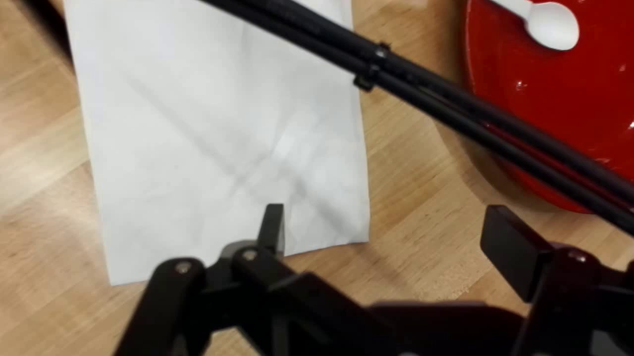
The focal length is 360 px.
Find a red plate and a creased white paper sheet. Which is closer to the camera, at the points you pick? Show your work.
Red plate: pixel (554, 104), depth ≈ 28.6 cm
Creased white paper sheet: pixel (218, 144), depth ≈ 22.5 cm
Depths: 22.5 < 28.6
Closer: creased white paper sheet
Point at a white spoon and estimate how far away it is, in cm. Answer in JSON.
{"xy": [552, 25], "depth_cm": 27.5}
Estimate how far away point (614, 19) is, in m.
0.30
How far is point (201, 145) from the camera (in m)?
0.22
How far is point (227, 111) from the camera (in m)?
0.23
